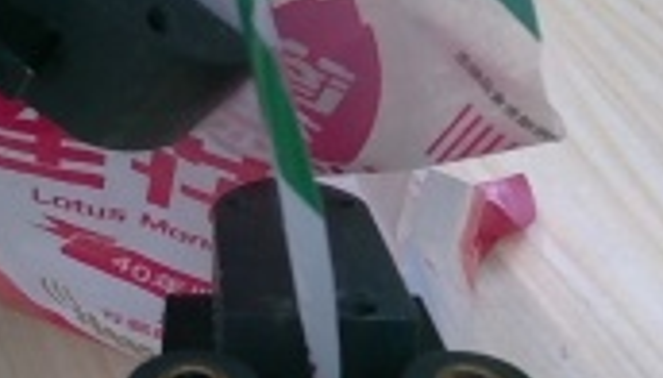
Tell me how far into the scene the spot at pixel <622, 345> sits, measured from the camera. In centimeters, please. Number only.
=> 21.7
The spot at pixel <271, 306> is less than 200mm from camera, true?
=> yes
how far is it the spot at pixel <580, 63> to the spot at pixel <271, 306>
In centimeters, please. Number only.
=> 20.7
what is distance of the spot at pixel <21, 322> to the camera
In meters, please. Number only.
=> 0.211
